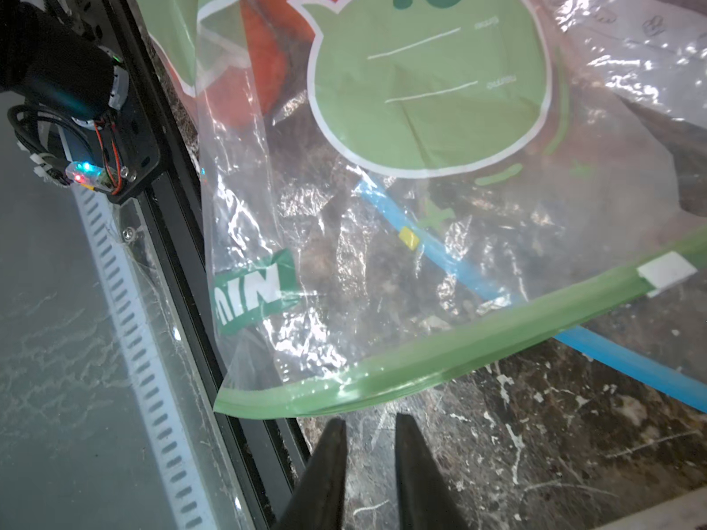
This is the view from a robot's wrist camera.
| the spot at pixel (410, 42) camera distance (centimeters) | 15 |
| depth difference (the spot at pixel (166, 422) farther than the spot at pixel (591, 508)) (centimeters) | 10 |
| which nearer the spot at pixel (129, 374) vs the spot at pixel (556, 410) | spot at pixel (556, 410) |
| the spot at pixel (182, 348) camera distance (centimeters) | 25 |
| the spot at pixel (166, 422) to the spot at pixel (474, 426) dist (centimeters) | 24 |
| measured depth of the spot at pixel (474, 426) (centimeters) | 17 |
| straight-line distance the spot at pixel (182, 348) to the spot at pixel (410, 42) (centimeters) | 26 |
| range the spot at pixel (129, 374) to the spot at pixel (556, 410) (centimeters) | 33 |
